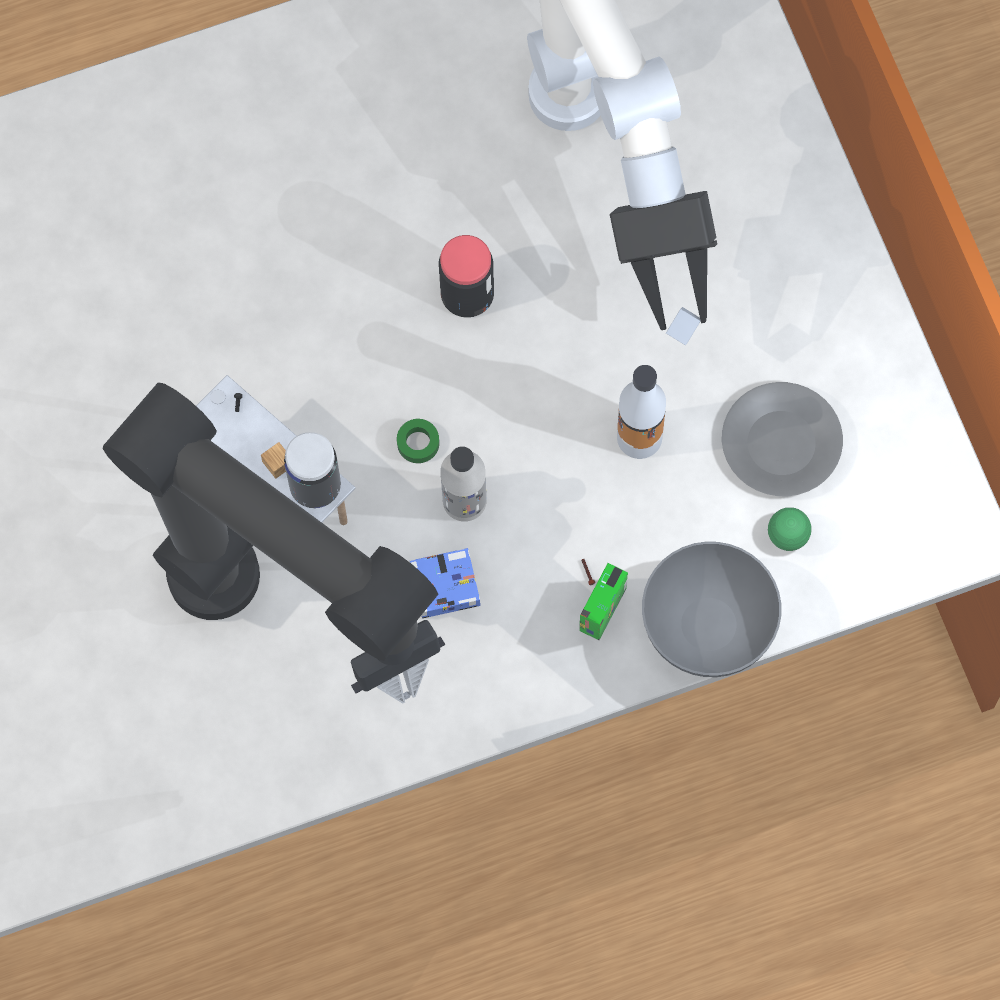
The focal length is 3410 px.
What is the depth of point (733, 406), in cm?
448.7
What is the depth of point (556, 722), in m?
4.373
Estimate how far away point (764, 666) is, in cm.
517.8
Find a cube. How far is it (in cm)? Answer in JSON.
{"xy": [274, 460], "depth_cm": 428.6}
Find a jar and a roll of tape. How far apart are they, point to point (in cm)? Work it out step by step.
Jar: at (312, 470), depth ~ 418.8 cm
Roll of tape: at (414, 428), depth ~ 448.6 cm
Difference across the image ~ 13.1 cm
Depth difference = 448.6 - 418.8 = 29.8 cm
Total distance = sqrt(difference across the image**2 + depth difference**2) = sqrt(13.1**2 + 29.8**2) = 32.6 cm
